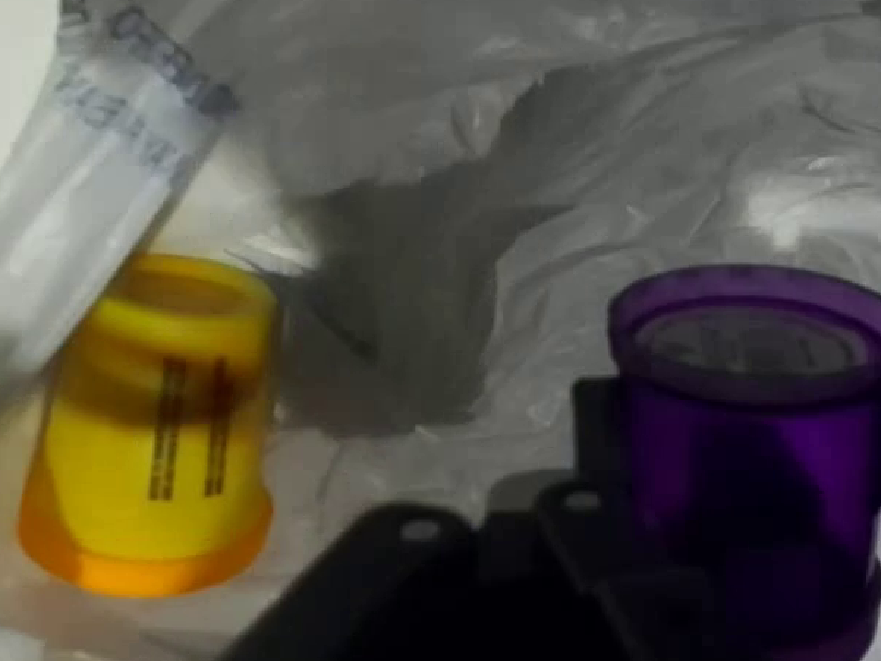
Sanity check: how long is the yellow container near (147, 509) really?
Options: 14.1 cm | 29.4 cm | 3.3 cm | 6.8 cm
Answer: 6.8 cm
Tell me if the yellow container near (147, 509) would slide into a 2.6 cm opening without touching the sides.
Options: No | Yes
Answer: No
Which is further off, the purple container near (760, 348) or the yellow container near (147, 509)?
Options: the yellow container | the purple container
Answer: the yellow container
